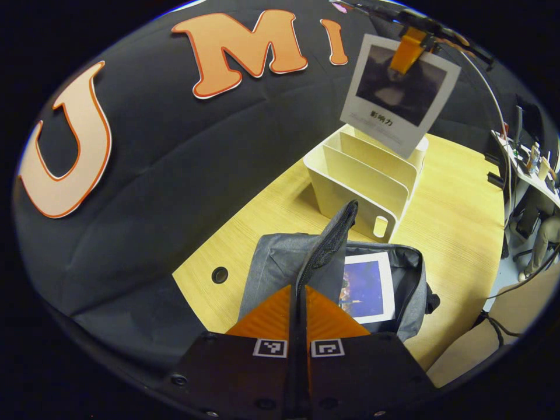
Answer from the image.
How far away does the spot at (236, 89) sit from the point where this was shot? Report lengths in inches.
13.3 in
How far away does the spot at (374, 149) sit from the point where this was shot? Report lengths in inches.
16.3 in
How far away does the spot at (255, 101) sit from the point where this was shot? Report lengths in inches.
15.7 in
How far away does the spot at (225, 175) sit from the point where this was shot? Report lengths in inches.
19.0 in
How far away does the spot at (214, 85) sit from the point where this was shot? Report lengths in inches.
11.6 in
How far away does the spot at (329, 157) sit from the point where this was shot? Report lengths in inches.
17.3 in
